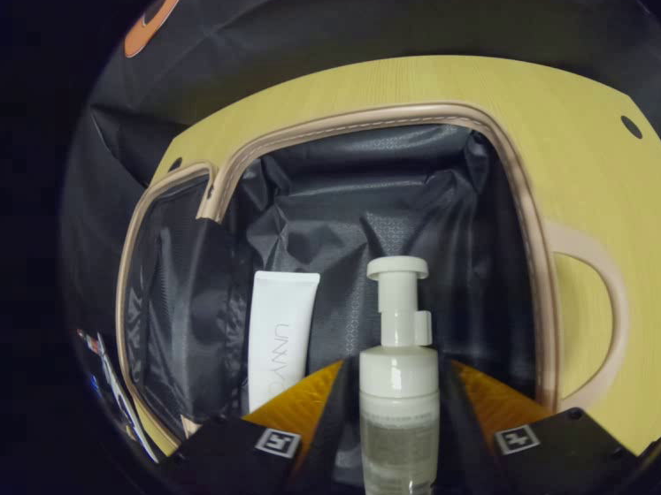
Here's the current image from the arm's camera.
Is the point at (x=379, y=182) out past 58 centimetres from the camera? (Y/N)
Answer:
N
Between the point at (x=222, y=127) and the point at (x=417, y=246), what's closest to the camera? Answer in a sentence.
Answer:
Pretty sure it's the point at (x=417, y=246).
What distance is the point at (x=349, y=79) from the camera at in centimetres? A rough figure will do. Answer in a sentence.
Answer:
I'd say 38 centimetres.
